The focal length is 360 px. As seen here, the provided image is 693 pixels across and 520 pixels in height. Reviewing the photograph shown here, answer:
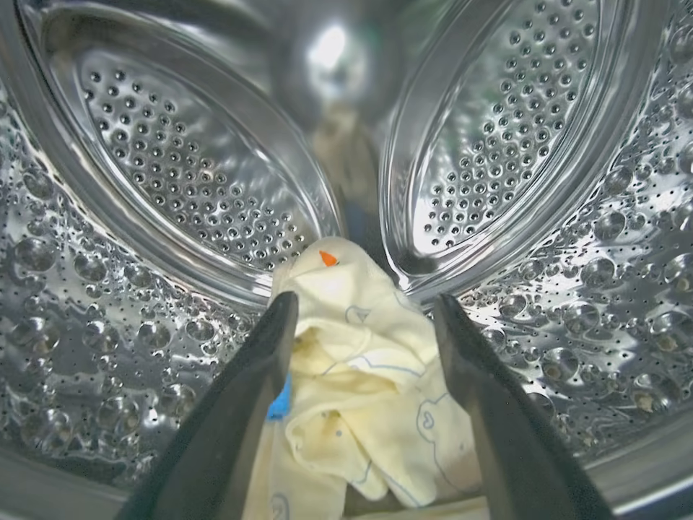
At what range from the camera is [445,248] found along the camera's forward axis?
15.18 inches

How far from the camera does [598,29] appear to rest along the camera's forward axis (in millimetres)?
265

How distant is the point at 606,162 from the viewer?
301mm

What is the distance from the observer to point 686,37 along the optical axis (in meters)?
0.230

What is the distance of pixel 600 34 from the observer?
267mm

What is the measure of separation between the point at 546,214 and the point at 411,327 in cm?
24.0

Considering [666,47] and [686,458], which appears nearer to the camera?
[686,458]

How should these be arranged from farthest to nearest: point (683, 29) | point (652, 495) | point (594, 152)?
point (594, 152) > point (683, 29) > point (652, 495)

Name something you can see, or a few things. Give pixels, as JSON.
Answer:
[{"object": "steel drum", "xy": [119, 181]}]

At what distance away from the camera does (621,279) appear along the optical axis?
0.260 m

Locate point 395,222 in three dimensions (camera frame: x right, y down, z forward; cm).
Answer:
(5.1, -3.9, 36.2)

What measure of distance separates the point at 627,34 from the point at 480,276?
244mm

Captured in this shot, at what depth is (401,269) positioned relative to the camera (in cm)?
38.8

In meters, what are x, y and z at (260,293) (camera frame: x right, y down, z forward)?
(-0.091, 0.036, 0.382)

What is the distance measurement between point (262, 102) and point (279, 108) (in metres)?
0.013

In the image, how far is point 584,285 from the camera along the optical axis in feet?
0.930

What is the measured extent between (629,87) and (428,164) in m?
0.180

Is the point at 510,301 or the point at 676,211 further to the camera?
the point at 510,301
